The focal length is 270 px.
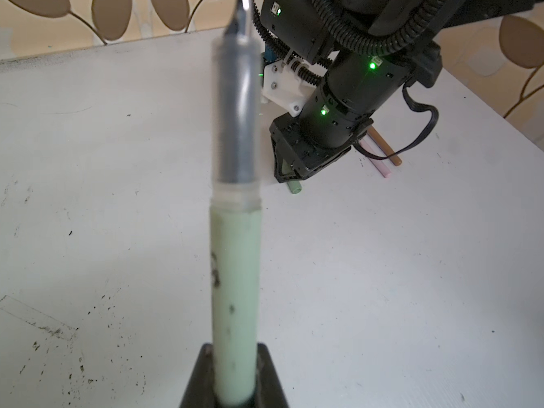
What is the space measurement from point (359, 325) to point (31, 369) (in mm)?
327

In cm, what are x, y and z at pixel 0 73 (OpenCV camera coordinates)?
(-43.1, -19.4, 37.4)

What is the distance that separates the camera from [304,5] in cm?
21.0

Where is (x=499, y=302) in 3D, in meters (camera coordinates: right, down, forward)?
(0.268, 0.110, 0.368)

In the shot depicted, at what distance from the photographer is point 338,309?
1.035 ft

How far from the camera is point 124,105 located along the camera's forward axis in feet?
1.299

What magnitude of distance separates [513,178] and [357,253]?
320mm

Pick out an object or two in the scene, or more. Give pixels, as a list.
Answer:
- pale green pen [235, 283]

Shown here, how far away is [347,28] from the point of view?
20.1cm

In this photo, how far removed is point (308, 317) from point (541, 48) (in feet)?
2.089

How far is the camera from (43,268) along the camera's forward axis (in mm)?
259

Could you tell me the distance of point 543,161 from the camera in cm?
52.8

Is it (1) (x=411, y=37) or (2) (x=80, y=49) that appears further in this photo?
(2) (x=80, y=49)

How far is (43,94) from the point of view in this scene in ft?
1.222

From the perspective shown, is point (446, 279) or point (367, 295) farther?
point (446, 279)

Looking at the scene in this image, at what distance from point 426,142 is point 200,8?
0.484 metres

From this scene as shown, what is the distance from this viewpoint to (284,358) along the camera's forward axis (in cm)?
27.7

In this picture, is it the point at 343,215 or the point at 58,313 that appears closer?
the point at 58,313
